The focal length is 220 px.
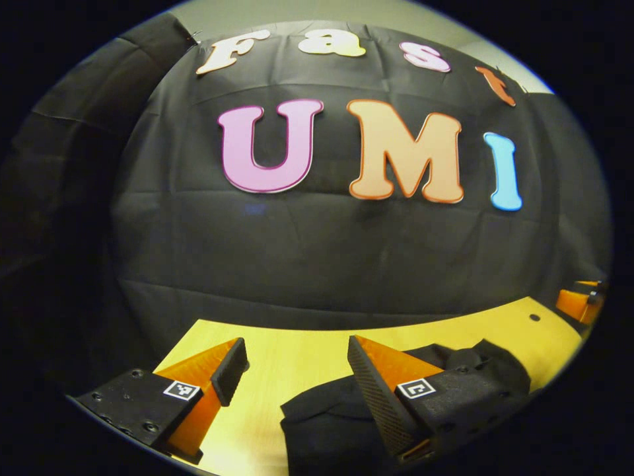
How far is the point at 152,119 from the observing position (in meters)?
0.447

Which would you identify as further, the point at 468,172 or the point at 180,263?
the point at 180,263

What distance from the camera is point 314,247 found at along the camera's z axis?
0.506 meters

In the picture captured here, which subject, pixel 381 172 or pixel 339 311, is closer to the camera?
pixel 381 172

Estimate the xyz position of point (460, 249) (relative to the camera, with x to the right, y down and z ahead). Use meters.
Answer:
(0.396, 0.034, 0.474)

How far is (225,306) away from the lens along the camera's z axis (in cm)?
52.8

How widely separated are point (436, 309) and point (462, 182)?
1.346 feet

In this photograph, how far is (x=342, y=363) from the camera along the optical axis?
292 mm

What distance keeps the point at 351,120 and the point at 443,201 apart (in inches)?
12.76

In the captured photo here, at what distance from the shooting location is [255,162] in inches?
18.93

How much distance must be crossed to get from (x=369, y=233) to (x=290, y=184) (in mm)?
231

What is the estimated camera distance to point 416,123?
0.419 meters

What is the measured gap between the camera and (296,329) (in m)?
0.533

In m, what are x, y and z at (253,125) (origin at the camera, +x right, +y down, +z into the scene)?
(-0.157, -0.335, 0.456)

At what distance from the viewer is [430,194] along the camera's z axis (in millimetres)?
461

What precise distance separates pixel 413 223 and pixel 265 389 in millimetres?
495

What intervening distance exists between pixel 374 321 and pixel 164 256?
0.654m

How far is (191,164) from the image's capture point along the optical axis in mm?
484

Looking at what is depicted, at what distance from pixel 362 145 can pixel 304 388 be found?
0.557 metres

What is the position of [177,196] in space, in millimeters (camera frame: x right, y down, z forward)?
(-401, -139, 496)
